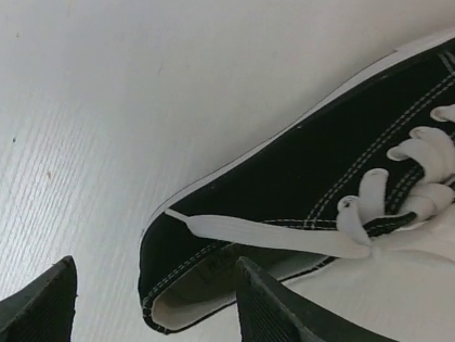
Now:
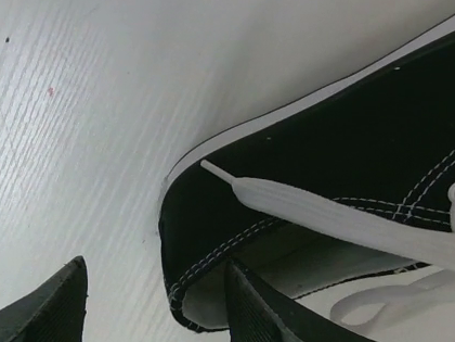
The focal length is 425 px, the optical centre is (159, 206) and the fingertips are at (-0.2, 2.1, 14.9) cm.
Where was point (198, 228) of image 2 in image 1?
[163, 261]
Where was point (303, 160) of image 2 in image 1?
[235, 201]
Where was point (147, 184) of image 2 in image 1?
[131, 239]
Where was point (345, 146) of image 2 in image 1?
[262, 186]
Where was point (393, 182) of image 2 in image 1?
[300, 206]
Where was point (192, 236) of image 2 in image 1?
[158, 267]
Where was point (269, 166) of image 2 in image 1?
[212, 206]
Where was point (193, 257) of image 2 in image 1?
[159, 278]
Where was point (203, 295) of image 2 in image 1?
[171, 309]
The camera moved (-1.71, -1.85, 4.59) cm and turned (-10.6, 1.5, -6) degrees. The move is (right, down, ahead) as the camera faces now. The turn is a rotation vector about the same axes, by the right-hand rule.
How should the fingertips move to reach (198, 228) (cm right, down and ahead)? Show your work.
In image 1: (163, 261)
Lens distortion: small
With the camera's turn undone = (163, 261) rotated by (10.6, -1.5, 6) degrees = (150, 182)
Disparity in x = 150 - 198 = -48 px
Pixels from centre = 150 - 159 = -9 px
Depth = (focal length * move right - pixels from centre * move ahead) / disparity = (425 * (-1.71) - (-9) * 4.59) / (-48) = (-726.75 - (-41.31)) / (-48) = -685.44 / (-48) = 14.3 cm
Right of the camera = (x - centre x) * depth / focal length = (198 - 159) * 14.3 / 425 = 1.3 cm
Down from the camera = (y - centre y) * depth / focal length = (228 - 206) * 14.3 / 425 = 0.7 cm
From the fingertips = (right, down, depth) - fingertips = (1.3, 0.7, 14.3) - (-0.2, 2.1, 14.9) = (1.5, -1.4, -0.6) cm
Is that point where the fingertips would close? maybe
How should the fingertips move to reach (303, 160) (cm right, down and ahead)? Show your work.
In image 1: (235, 201)
Lens distortion: small
With the camera's turn undone = (235, 201) rotated by (10.6, -1.5, 6) degrees = (229, 129)
Disparity in x = 229 - 303 = -74 px
Pixels from centre = 229 - 159 = 70 px
Depth = (focal length * move right - pixels from centre * move ahead) / disparity = (425 * (-1.71) - 70 * 4.59) / (-74) = (-726.75 - 321.3) / (-74) = -1048.05 / (-74) = 14.2 cm
Right of the camera = (x - centre x) * depth / focal length = (303 - 159) * 14.2 / 425 = 4.8 cm
Down from the camera = (y - centre y) * depth / focal length = (160 - 206) * 14.2 / 425 = -1.5 cm
From the fingertips = (right, down, depth) - fingertips = (4.8, -1.5, 14.2) - (-0.2, 2.1, 14.9) = (5.0, -3.6, -0.7) cm
Is that point where the fingertips would close? no
